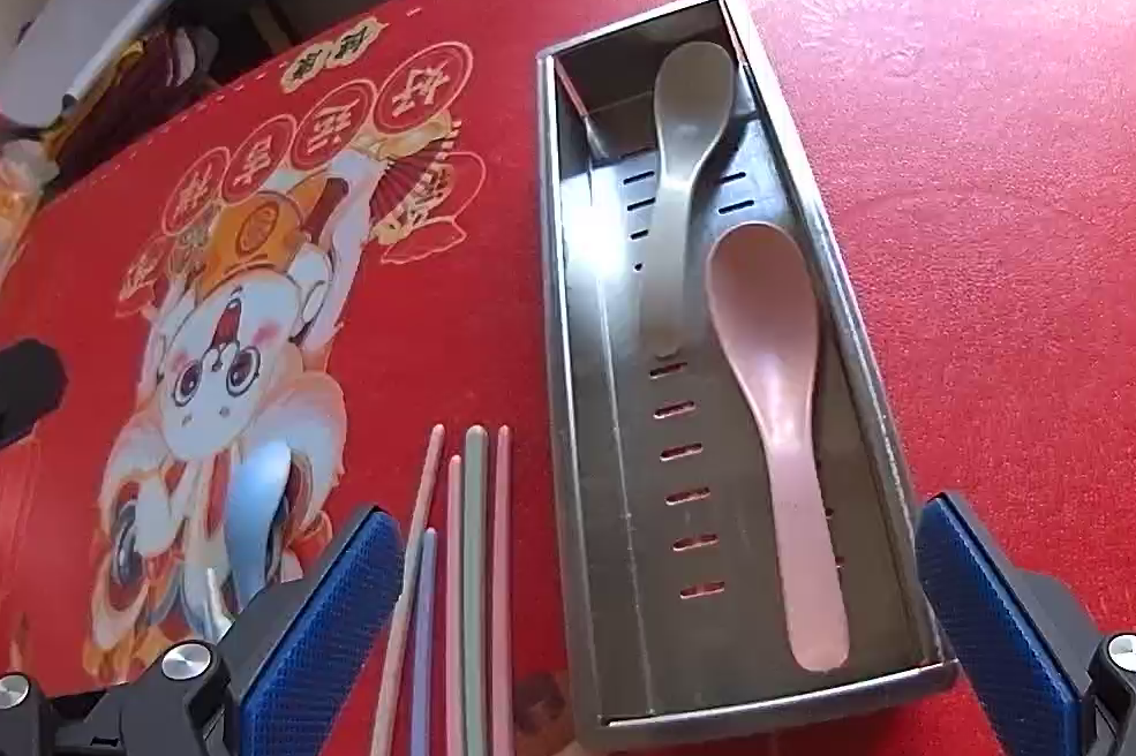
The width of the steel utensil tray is 10 cm.
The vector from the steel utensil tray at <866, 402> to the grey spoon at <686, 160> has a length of 14 cm.
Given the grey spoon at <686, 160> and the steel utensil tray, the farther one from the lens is the grey spoon.
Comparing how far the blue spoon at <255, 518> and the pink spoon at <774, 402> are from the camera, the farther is the blue spoon.
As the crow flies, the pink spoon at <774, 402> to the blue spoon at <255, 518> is 22 cm.
